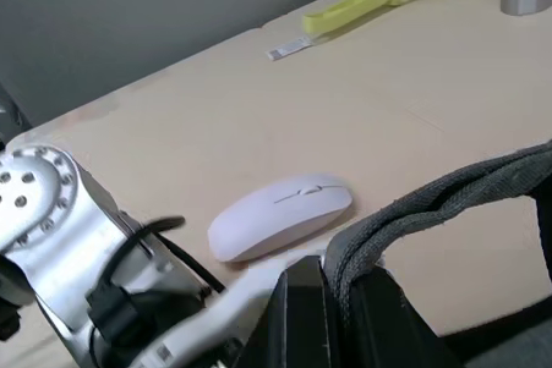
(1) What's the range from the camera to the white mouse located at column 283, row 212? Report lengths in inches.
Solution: Its depth is about 13.4 in.
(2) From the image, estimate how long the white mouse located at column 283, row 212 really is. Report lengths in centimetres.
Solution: 10.6 cm or so.
